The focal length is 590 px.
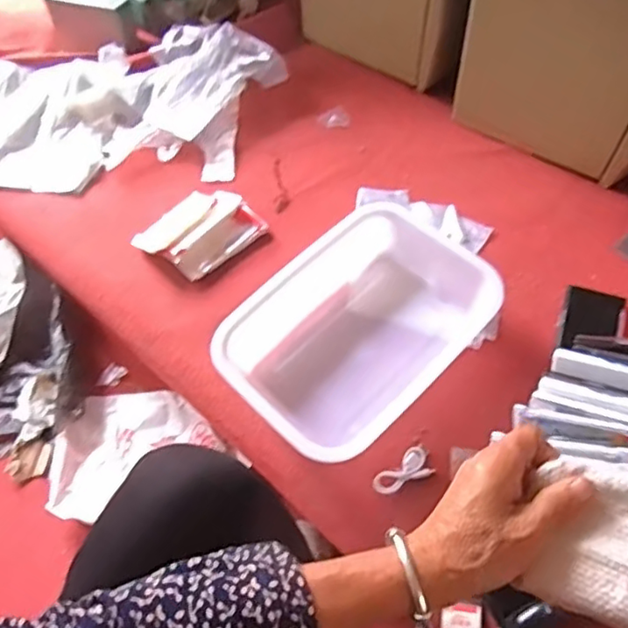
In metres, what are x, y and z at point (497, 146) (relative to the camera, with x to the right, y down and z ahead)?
(0.271, -0.246, 0.865)

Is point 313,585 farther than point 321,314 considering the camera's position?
No

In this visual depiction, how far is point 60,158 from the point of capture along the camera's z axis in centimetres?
92.5

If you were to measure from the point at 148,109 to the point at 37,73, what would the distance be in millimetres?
202

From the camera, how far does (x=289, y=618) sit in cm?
31.2

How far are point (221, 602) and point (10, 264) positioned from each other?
832mm

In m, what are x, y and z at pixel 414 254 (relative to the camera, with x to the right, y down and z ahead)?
(0.127, -0.074, 0.739)

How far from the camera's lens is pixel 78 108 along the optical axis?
95.0cm

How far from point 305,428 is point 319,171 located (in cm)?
39.8

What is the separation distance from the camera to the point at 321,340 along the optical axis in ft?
2.367

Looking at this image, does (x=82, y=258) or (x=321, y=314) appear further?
(x=82, y=258)

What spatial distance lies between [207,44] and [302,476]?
68.3cm

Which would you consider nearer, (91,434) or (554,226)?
(554,226)

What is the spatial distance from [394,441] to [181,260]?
0.360 m

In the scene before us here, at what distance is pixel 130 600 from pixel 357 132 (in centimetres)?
74.2

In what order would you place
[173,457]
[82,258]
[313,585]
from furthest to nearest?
1. [82,258]
2. [173,457]
3. [313,585]

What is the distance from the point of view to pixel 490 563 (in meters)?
0.313

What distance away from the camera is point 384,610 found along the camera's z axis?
31.5cm

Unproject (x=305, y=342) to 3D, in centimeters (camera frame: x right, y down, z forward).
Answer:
(-1.0, 3.4, 72.1)

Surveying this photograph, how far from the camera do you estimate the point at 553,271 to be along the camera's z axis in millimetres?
722

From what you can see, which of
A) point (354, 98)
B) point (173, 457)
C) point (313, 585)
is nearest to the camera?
point (313, 585)

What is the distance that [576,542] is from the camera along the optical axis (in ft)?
1.063

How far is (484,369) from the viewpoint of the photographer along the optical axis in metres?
0.670
